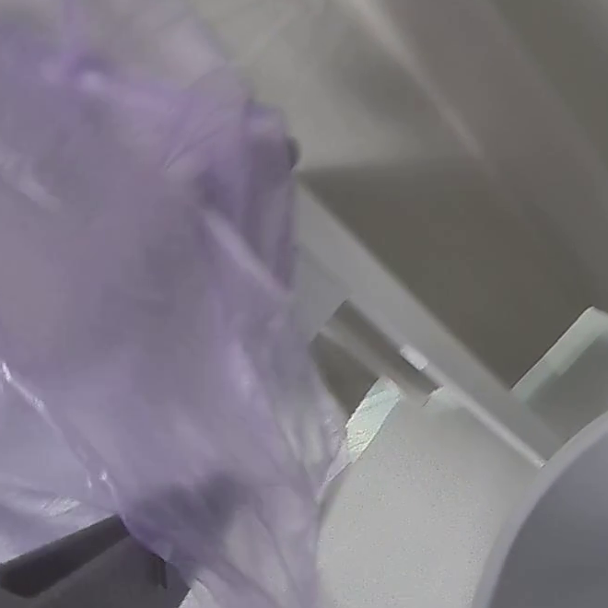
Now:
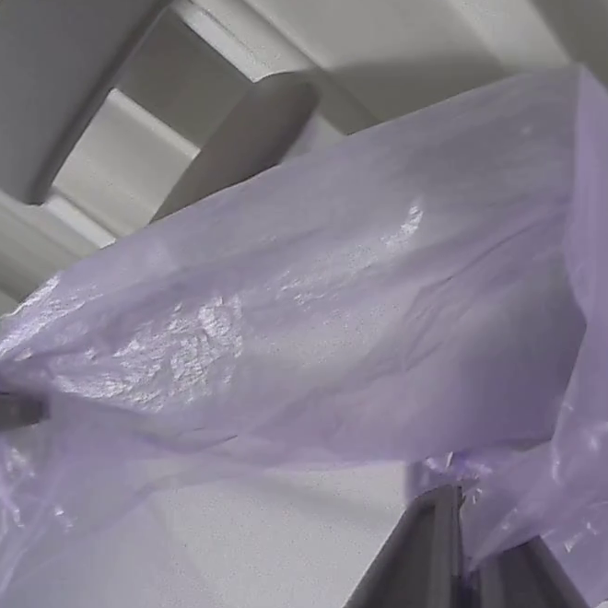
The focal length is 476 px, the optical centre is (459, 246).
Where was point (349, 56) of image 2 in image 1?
[314, 158]
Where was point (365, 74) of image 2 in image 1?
[331, 180]
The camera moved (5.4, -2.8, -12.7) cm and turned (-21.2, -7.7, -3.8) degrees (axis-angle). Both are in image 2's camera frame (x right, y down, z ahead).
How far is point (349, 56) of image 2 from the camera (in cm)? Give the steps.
In image 1: (314, 158)
Lens distortion: too large to triangulate
Estimated depth ~ 51.3 cm
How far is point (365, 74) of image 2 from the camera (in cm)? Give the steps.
In image 1: (331, 180)
Lens distortion: too large to triangulate
Estimated depth ~ 53.1 cm
